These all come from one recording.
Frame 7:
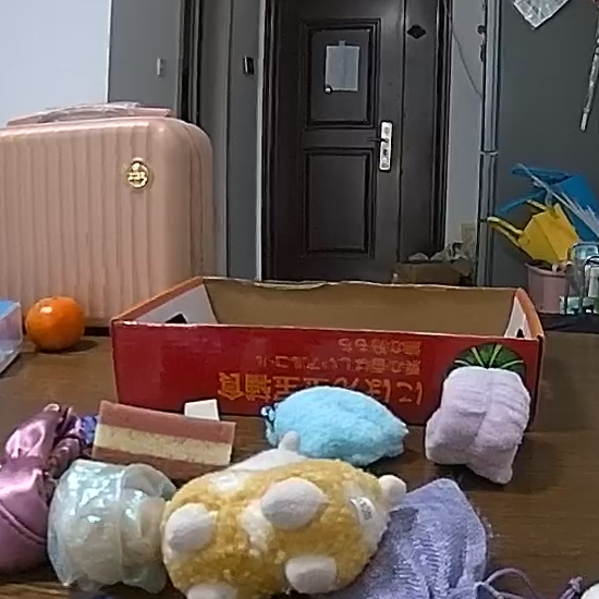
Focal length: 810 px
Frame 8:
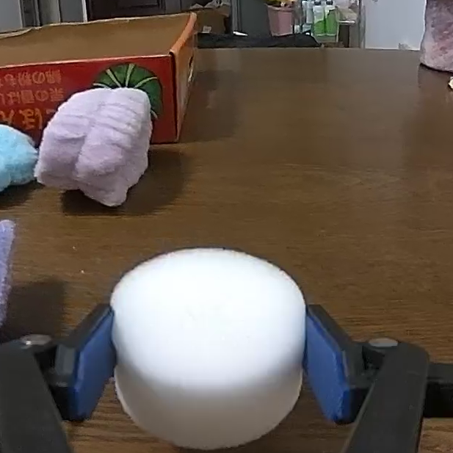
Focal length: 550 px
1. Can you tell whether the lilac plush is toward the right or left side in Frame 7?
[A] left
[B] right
[B] right
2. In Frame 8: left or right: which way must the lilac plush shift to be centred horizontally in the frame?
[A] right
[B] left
[A] right
